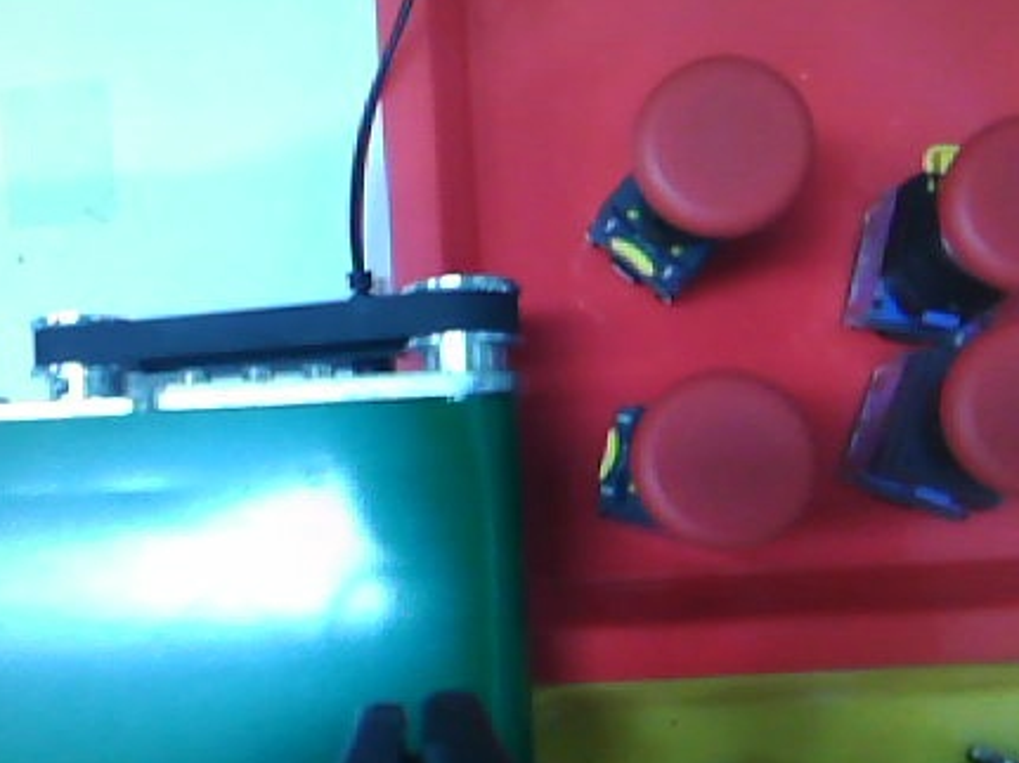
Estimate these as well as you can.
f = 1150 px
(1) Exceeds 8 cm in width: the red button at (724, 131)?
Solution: No.
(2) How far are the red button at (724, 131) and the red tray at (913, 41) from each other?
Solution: Estimated: 4.6 in.
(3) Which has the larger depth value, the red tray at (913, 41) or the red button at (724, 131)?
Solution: The red tray sits farther back.
